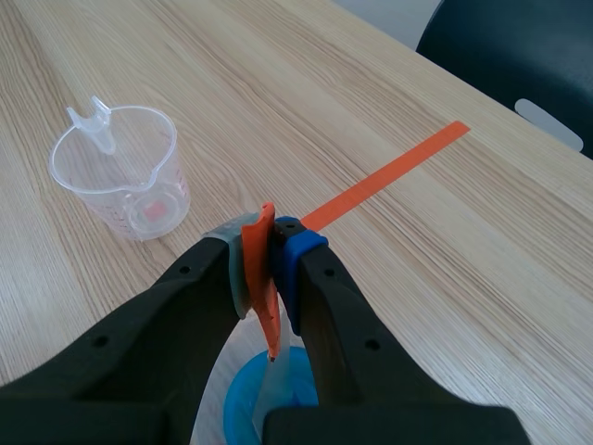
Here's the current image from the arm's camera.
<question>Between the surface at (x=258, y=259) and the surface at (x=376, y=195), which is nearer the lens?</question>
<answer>surface at (x=258, y=259)</answer>
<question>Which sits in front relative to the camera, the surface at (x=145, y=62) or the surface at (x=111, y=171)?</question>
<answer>surface at (x=111, y=171)</answer>
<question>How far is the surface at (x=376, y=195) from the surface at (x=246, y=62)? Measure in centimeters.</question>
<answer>25.6</answer>
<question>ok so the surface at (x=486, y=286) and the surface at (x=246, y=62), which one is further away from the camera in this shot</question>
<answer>surface at (x=246, y=62)</answer>
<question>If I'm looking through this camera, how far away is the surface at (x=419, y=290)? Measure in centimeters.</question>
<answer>29.5</answer>
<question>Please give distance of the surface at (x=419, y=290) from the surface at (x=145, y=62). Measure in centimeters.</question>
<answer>43.3</answer>
